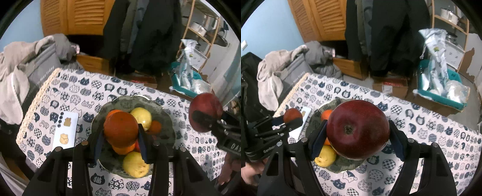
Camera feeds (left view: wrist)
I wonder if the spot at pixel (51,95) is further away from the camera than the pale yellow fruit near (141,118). yes
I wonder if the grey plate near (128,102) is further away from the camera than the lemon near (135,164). yes
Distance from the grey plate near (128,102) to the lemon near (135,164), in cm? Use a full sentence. The 3D distance between the lemon near (135,164) and the grey plate near (128,102) comes to 21.1 centimeters.
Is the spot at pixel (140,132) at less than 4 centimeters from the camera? no
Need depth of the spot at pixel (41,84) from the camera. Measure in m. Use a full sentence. From the lens, the spot at pixel (41,84) is about 0.298 meters away.
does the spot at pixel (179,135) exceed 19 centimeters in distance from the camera yes
